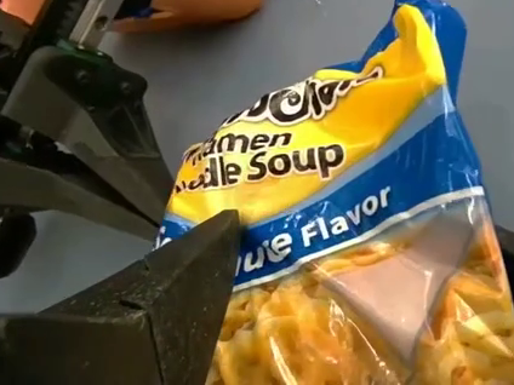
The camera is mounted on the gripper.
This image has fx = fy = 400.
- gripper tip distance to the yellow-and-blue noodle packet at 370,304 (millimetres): 28
